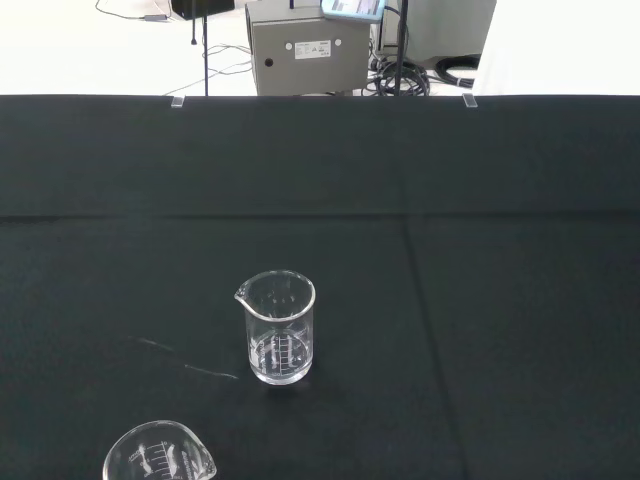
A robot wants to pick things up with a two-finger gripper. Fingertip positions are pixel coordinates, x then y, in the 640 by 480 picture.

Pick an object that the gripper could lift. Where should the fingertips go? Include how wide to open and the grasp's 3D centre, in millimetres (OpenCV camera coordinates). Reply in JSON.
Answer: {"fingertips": [[228, 318], [322, 313]], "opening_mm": 90, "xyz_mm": [-45, 72, 582]}

